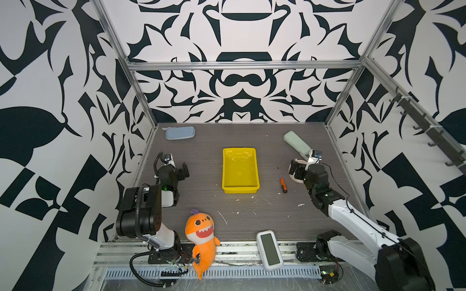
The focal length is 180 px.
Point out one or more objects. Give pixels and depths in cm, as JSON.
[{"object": "yellow plastic bin", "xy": [240, 174], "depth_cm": 100.4}, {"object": "white framed tablet device", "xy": [270, 252], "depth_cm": 71.4}, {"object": "orange shark plush toy", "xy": [199, 228], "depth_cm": 73.5}]
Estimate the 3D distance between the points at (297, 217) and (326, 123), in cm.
71.0
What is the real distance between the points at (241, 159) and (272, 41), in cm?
62.7
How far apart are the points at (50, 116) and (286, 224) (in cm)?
95.8
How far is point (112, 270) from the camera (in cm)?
71.5
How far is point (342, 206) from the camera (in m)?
0.568
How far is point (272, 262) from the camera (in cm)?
69.4
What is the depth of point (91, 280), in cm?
70.7
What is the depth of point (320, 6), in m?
0.772
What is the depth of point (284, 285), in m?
0.685
